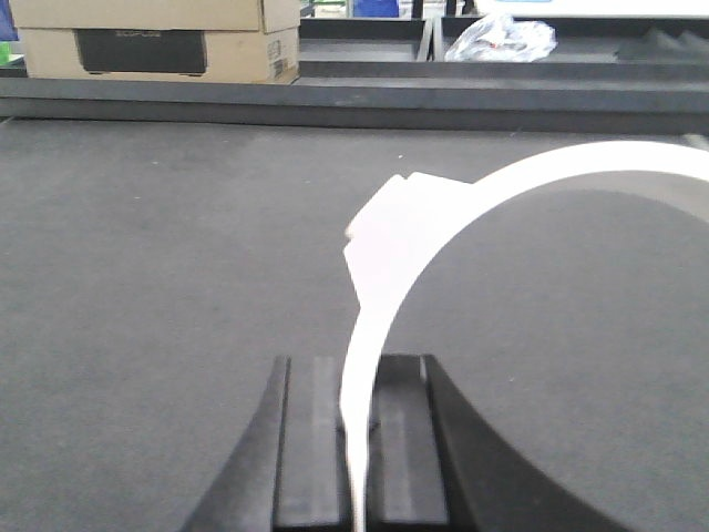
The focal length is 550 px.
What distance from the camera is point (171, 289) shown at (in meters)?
0.631

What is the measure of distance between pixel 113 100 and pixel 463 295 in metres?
0.786

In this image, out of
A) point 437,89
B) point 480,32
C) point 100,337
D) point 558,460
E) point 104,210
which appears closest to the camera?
point 558,460

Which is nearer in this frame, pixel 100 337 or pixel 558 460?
pixel 558 460

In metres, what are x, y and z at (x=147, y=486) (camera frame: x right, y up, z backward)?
(-0.158, -0.182, -0.427)

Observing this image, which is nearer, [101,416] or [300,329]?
[101,416]

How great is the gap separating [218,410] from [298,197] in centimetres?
38.7

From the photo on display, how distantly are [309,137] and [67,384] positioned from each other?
594 mm

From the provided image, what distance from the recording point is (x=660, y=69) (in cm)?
109.1

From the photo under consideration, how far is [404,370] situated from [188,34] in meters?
1.005

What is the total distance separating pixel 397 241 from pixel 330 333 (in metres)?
0.415

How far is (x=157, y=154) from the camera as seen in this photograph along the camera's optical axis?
934mm

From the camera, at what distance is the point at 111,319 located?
1.936 feet

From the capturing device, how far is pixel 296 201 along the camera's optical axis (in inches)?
31.36

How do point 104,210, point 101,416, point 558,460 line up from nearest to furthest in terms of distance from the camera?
point 558,460 → point 101,416 → point 104,210

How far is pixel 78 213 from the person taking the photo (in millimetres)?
781

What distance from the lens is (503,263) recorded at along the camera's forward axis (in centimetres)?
65.2

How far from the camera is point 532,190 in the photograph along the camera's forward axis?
0.119 metres

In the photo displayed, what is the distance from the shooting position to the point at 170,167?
894 millimetres

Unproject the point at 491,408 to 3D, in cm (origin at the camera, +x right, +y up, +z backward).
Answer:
(11.9, -13.7, -47.7)

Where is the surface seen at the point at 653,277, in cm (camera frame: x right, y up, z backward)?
(33.6, -3.1, -62.0)

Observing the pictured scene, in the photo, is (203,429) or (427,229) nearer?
(427,229)

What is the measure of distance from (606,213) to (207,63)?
2.365 feet
